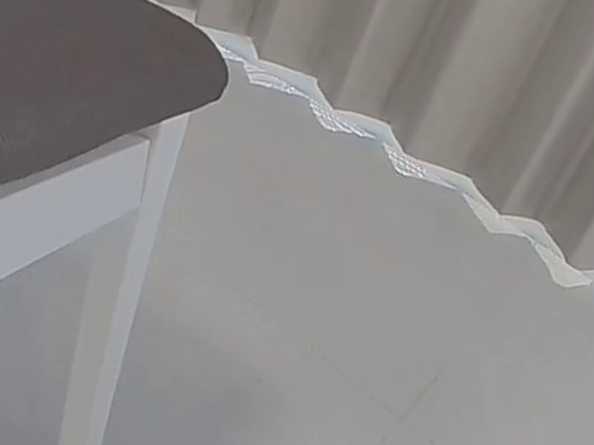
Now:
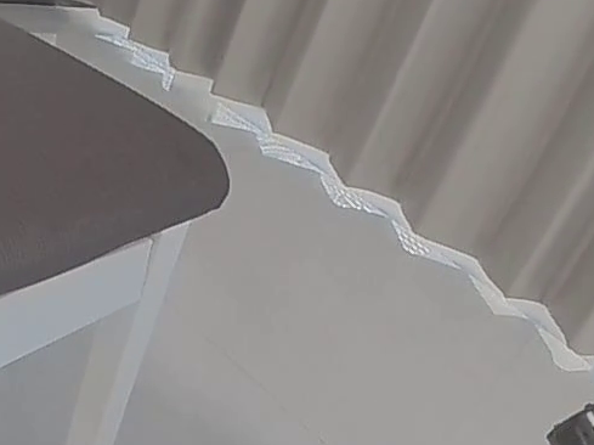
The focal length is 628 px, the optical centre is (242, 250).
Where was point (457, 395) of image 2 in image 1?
[460, 312]
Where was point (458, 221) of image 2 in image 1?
[449, 141]
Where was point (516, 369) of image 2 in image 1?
[517, 284]
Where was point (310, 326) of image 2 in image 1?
[308, 250]
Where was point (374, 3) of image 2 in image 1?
out of view
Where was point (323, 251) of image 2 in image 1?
[316, 175]
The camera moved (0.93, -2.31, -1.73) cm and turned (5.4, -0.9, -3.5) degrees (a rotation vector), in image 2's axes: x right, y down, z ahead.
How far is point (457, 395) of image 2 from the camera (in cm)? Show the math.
In image 1: (460, 312)
Lens distortion: too large to triangulate
Estimated depth ≈ 101.6 cm
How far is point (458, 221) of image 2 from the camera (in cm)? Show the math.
In image 1: (449, 141)
Lens distortion: too large to triangulate
Estimated depth ≈ 141.5 cm
